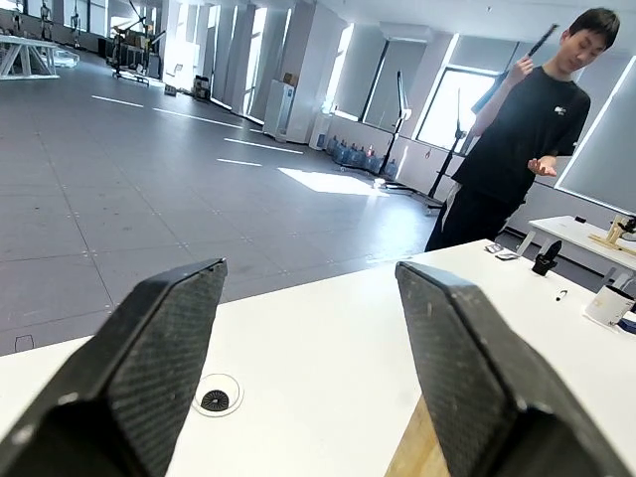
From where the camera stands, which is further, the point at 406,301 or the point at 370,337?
the point at 370,337

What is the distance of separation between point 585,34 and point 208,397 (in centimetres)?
180.9

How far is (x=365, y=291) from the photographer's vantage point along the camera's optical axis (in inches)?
25.03

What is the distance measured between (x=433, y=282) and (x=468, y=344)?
0.02 m

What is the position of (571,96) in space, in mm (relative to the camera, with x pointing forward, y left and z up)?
(1293, -1098, 680)

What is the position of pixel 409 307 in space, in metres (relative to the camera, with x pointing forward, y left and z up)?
(0.090, -0.028, -0.016)

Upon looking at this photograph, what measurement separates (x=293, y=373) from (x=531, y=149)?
1.54 metres

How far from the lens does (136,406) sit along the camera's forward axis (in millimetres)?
55

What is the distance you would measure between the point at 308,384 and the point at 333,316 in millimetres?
157

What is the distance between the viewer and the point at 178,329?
0.07 metres

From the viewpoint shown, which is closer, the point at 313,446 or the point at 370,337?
the point at 313,446

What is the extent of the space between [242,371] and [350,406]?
14.3 cm

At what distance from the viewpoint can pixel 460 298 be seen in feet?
0.22

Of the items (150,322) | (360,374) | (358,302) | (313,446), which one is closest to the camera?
(150,322)

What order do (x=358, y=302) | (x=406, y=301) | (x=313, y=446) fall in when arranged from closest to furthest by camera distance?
(x=406, y=301) < (x=313, y=446) < (x=358, y=302)

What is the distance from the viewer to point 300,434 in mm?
329

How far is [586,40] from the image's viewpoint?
119.0 centimetres

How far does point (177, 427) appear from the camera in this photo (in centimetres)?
7.0

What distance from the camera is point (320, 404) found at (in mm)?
370

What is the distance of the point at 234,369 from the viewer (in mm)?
377

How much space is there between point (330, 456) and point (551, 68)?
1.74 metres

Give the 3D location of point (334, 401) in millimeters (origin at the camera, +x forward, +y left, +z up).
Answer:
(379, -21, -186)
